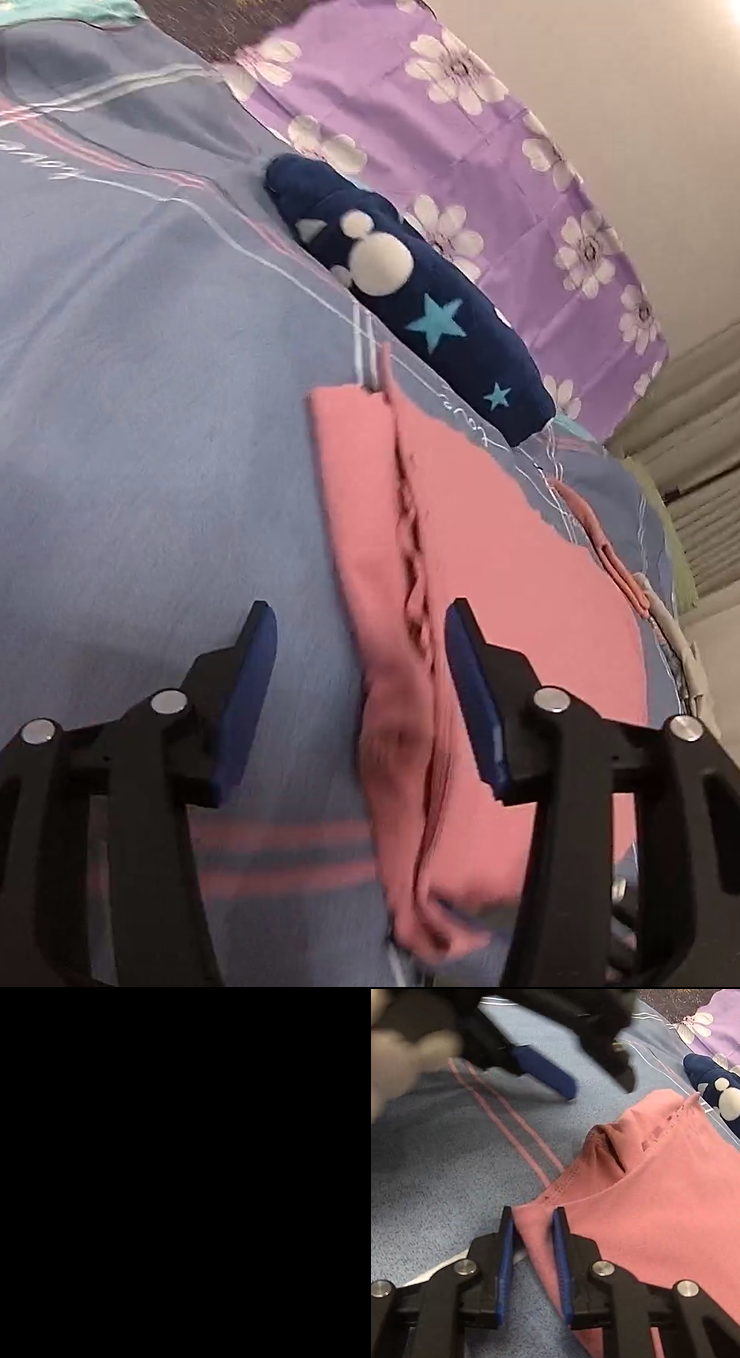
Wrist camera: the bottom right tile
> Order the point at (x=496, y=1301) and the pink garment @ (x=689, y=1219) by distance to the camera: which is closest?
point at (x=496, y=1301)
> The point at (x=528, y=1160) or the point at (x=384, y=1248): which one is nearer the camera?
point at (x=384, y=1248)
> Compute the depth of the point at (x=383, y=1133) in camera coordinates. Answer in metres. Digits only.
0.128
> Identify the one closer to the camera: the point at (x=405, y=1033) or the point at (x=697, y=1253).
point at (x=405, y=1033)
> What is the true 3D distance from the pink garment @ (x=689, y=1219) to the point at (x=383, y=1133) (metres)? Digits only.
0.193
